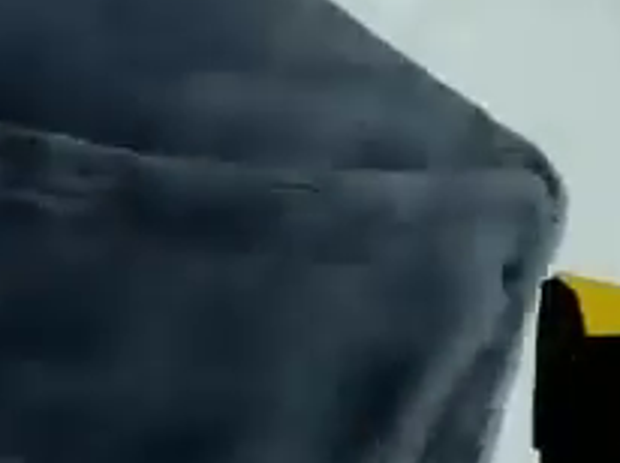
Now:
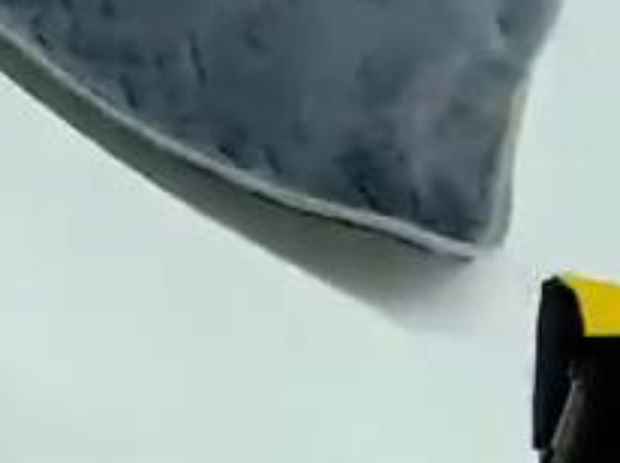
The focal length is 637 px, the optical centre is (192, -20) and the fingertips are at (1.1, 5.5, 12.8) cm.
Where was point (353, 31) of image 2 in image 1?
[326, 327]
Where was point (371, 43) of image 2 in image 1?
[347, 345]
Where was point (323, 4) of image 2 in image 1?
[292, 278]
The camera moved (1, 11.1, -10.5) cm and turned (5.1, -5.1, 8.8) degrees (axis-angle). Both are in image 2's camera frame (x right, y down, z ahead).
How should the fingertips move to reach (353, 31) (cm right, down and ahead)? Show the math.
In image 1: (326, 327)
Lens distortion: too large to triangulate
Depth ≈ 29.3 cm
Right of the camera ≈ 7.6 cm
Down from the camera ≈ 2.4 cm
Offset = (right, down, depth) - fingertips = (7.6, 2.4, 29.3) - (1.1, 5.5, 12.8) = (6.5, -3.1, 16.5) cm
Between the fingers? no
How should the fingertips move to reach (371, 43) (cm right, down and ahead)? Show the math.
In image 1: (347, 345)
Lens distortion: too large to triangulate
Depth ≈ 28.8 cm
Right of the camera ≈ 8.4 cm
Down from the camera ≈ 2.9 cm
Offset = (right, down, depth) - fingertips = (8.4, 2.9, 28.8) - (1.1, 5.5, 12.8) = (7.3, -2.6, 16.0) cm
Between the fingers? no
